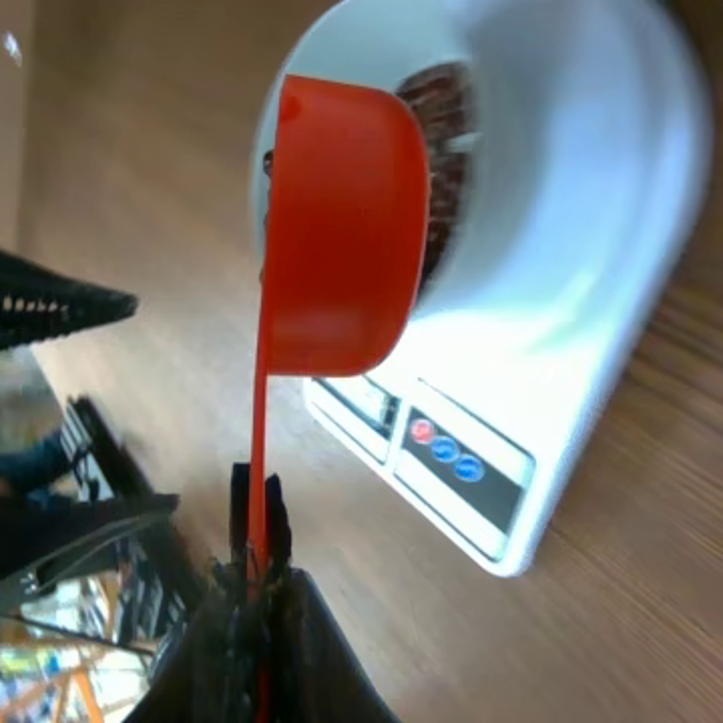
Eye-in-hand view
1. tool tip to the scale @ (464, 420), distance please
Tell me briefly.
The gap is 19.4 cm.
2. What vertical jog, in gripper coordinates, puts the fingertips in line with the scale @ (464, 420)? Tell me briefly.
Move the gripper 6.4 cm down.
